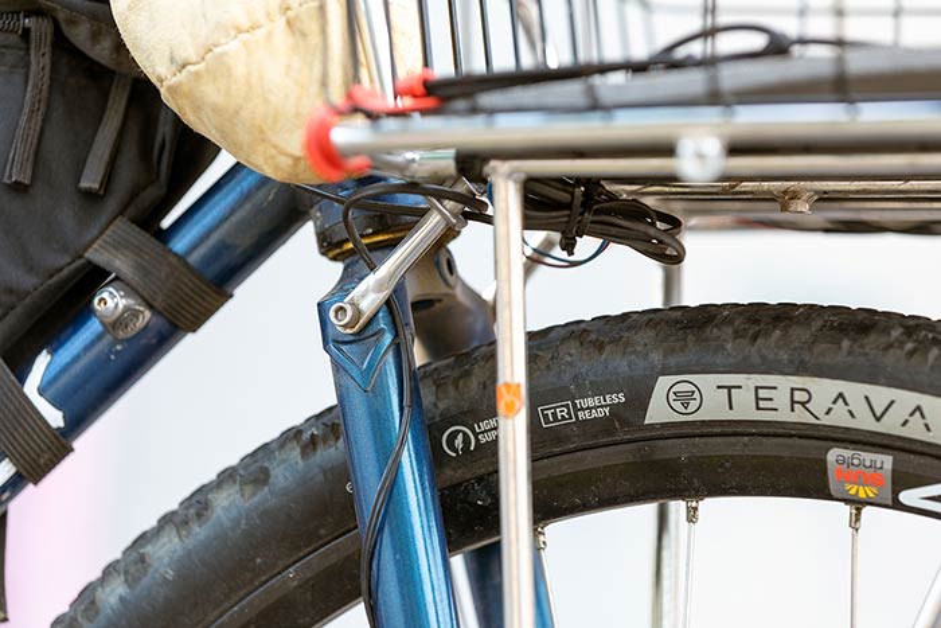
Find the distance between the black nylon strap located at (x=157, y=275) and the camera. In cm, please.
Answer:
Roughly 99 cm from the viewpoint.
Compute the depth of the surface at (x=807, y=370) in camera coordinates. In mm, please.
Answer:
It's roughly 828 mm from the lens.
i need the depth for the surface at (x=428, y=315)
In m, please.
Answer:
Somewhere near 1.01 m.
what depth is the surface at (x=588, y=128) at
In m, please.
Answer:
The depth is 0.65 m.
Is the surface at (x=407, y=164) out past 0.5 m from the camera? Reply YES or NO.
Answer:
YES
